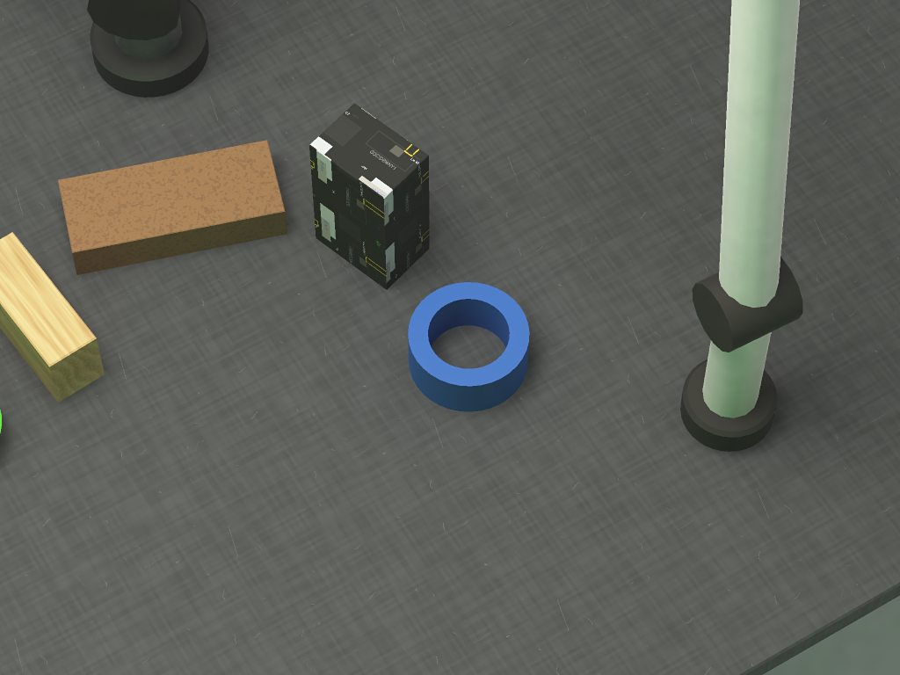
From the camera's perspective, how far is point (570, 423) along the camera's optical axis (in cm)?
253.1

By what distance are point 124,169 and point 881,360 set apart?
2.457ft

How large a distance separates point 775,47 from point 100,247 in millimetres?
784

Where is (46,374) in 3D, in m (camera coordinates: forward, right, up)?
(2.515, -0.374, -0.035)

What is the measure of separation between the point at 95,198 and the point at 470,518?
0.486 m

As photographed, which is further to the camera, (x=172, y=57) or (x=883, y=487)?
(x=172, y=57)

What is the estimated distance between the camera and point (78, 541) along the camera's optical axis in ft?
8.090

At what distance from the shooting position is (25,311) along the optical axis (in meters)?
2.511

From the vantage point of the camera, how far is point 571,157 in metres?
2.686

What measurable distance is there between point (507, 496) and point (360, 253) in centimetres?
28.1

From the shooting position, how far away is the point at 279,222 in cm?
261.8

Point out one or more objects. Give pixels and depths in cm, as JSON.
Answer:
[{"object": "box", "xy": [172, 206], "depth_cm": 260.5}]

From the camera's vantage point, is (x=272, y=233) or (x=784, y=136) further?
(x=272, y=233)

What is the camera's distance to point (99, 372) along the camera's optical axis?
2.546 m

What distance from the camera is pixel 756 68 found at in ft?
6.859

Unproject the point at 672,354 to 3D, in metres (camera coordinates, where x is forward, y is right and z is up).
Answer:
(2.570, 0.211, -0.016)

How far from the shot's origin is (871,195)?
2.664m

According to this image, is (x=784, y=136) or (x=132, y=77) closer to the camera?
(x=784, y=136)
